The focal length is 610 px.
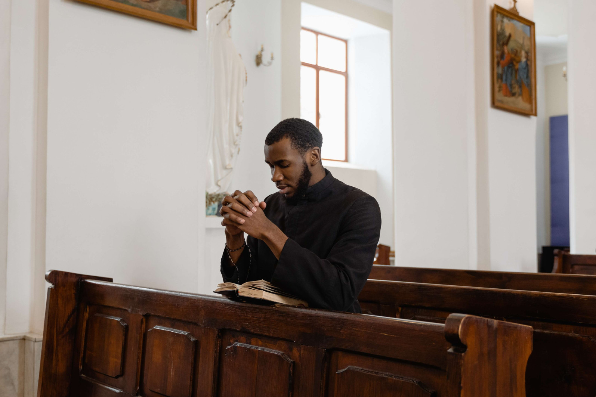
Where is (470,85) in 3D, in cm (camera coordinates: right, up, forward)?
(140, 92, 493)

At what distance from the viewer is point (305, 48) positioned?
10782 mm

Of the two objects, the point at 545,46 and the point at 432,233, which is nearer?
the point at 432,233

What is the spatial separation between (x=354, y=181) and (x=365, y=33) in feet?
9.24

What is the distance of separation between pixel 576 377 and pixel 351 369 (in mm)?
1181

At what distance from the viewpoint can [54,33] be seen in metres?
2.99

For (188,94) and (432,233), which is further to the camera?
(432,233)

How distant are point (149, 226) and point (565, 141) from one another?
1223 cm

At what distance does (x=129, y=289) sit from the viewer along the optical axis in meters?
2.35

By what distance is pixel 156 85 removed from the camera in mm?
3347

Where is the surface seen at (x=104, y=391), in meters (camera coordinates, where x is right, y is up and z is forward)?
(-0.75, -0.75, 2.34)

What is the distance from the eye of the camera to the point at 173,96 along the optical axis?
342 centimetres

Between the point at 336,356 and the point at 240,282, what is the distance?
0.80 meters

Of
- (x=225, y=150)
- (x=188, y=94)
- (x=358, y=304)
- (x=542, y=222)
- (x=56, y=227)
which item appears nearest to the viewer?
(x=358, y=304)

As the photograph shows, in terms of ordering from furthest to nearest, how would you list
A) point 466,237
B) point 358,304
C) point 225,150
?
point 225,150
point 466,237
point 358,304

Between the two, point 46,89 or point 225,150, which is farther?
point 225,150

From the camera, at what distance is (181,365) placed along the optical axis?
2072 mm

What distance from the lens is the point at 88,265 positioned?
304 centimetres

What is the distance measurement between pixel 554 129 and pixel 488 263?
387 inches

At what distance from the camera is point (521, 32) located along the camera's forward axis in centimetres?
538

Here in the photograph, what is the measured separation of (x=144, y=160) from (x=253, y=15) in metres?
6.06

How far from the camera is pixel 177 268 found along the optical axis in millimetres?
3348

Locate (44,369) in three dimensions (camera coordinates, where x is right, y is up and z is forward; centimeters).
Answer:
(-103, -69, 246)
